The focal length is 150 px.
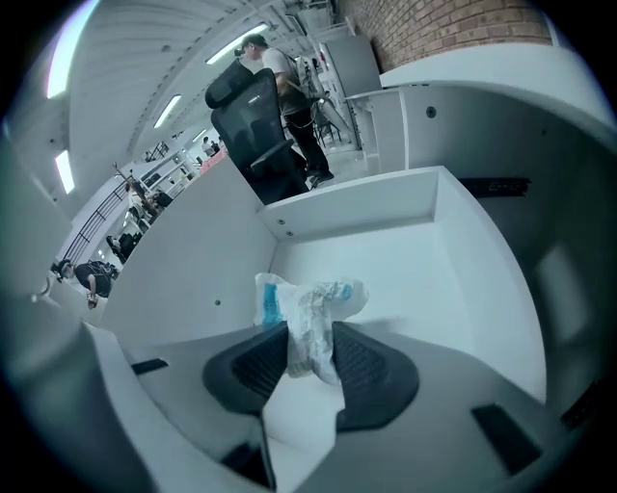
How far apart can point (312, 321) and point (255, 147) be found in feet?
3.10

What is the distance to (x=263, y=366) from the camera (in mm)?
70

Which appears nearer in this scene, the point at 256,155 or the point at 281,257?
the point at 281,257

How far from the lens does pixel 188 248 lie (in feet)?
0.44

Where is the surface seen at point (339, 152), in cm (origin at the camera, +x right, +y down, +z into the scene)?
(44.5, -155.3, 203.0)

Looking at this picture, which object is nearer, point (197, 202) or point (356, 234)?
point (197, 202)

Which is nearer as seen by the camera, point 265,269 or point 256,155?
point 265,269

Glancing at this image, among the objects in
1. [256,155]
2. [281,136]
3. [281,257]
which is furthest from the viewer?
[256,155]

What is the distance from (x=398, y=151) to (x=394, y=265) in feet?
2.42

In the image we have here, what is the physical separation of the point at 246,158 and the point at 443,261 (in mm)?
1046

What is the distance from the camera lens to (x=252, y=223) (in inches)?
9.17

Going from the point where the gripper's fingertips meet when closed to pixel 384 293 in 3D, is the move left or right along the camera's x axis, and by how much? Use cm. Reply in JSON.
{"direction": "right", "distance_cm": 10.2}

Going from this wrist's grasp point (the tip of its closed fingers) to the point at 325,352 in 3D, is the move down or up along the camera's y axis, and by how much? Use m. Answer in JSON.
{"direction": "down", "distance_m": 0.022}

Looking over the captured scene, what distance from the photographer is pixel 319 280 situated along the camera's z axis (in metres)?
0.22

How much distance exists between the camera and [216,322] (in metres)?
0.15

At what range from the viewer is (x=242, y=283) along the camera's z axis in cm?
20.1

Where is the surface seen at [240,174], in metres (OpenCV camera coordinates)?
(-0.119, -0.127, 0.214)

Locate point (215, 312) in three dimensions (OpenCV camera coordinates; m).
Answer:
(-0.119, 0.077, 0.153)

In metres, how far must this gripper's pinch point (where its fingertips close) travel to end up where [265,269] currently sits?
0.17

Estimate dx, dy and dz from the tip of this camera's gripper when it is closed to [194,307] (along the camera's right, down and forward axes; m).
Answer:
(-0.124, 0.011, 0.024)

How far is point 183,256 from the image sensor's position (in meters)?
0.13

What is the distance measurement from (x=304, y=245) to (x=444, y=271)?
0.23m

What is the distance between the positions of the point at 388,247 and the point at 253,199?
0.24 metres

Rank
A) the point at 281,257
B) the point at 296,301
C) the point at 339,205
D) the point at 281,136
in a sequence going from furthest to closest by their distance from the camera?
1. the point at 281,136
2. the point at 281,257
3. the point at 339,205
4. the point at 296,301

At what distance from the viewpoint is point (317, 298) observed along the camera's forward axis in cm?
10.6

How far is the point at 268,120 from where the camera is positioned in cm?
57.7

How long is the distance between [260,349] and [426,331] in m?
0.17
